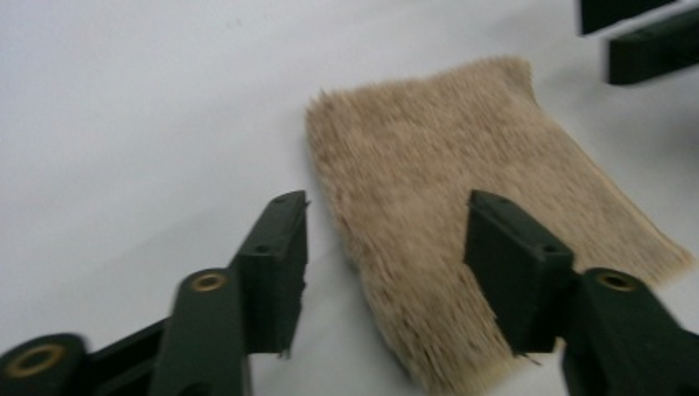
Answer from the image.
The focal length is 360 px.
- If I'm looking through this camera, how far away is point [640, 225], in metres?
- about 0.164 m
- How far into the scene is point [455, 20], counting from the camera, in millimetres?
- about 229 mm
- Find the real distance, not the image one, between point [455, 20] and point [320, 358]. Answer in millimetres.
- about 215 mm
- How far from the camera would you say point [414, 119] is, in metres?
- about 0.165 m
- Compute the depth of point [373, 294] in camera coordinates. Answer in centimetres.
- about 13.3 cm
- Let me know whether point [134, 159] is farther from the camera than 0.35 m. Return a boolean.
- false
